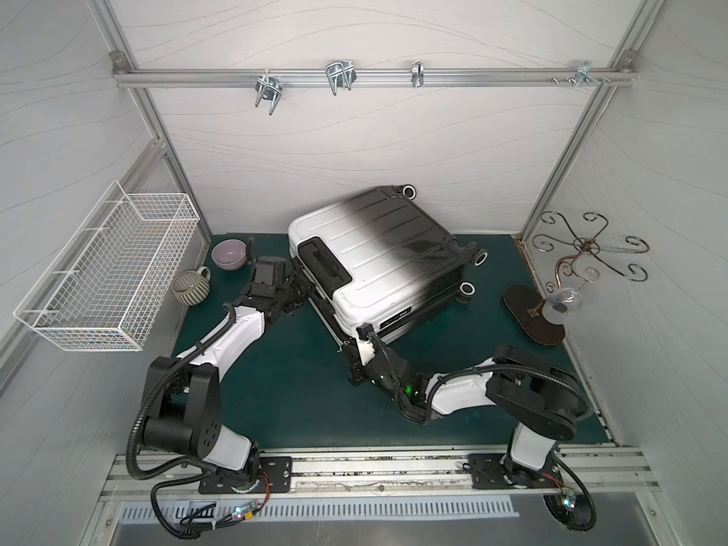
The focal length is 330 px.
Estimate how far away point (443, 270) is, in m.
0.846
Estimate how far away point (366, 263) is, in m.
0.854
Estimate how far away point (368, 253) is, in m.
0.880
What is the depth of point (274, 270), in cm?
70.0
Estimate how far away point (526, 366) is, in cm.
50.5
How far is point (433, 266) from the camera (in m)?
0.846
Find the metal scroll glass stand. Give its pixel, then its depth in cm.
(523, 309), 102.1 cm
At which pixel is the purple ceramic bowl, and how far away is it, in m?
(228, 254), 1.133 m
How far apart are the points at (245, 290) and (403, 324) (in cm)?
41.9
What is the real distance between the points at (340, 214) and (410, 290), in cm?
32.5
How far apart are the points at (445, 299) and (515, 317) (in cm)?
25.5
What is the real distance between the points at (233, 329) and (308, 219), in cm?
47.5
